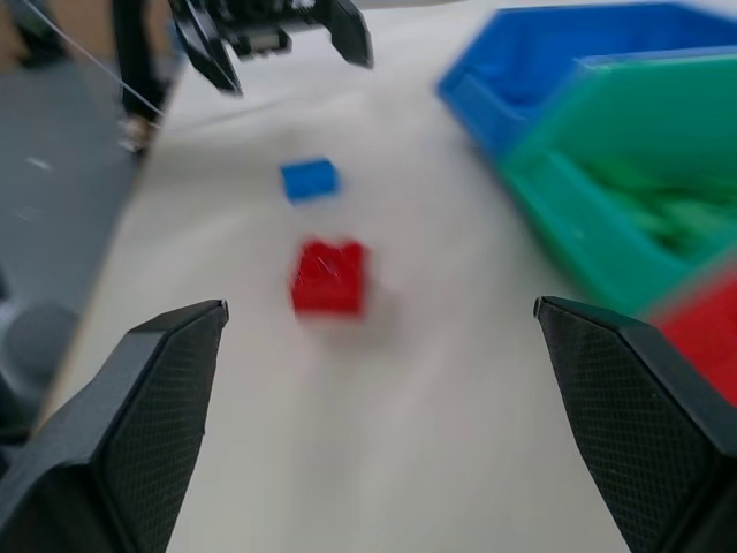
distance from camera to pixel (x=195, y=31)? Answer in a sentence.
Seen from the camera, pixel (x=195, y=31) lies at a depth of 0.246 metres.
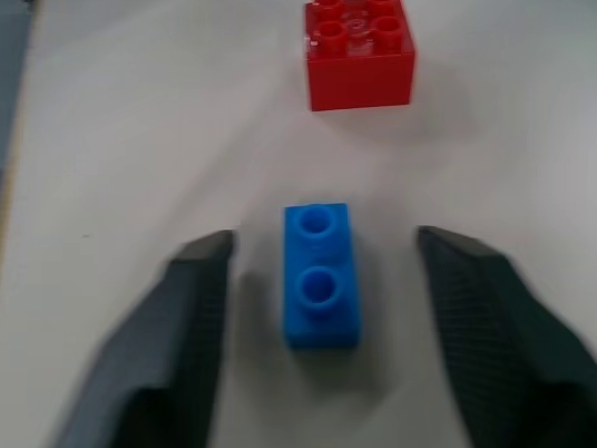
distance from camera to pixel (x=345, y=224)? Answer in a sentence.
Seen from the camera, pixel (x=345, y=224) lies at a depth of 0.102 metres.
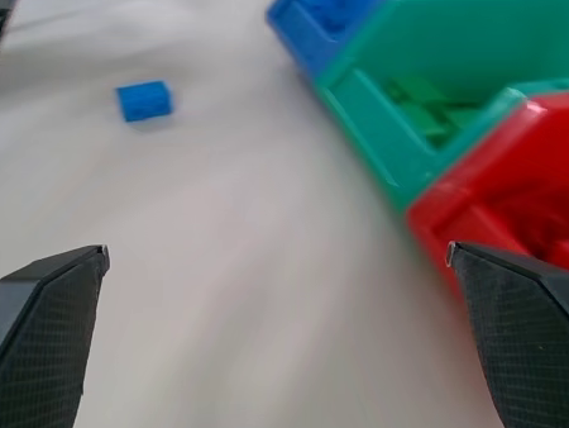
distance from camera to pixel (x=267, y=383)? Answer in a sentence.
Seen from the camera, pixel (x=267, y=383) lies at a depth of 0.185 metres.
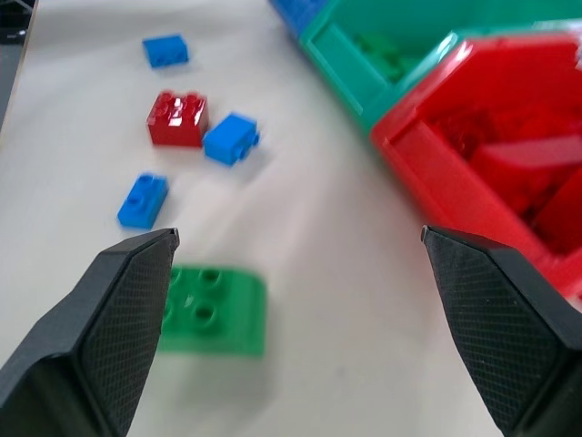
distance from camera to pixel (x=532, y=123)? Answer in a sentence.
Seen from the camera, pixel (x=532, y=123) lies at a depth of 0.191 metres.
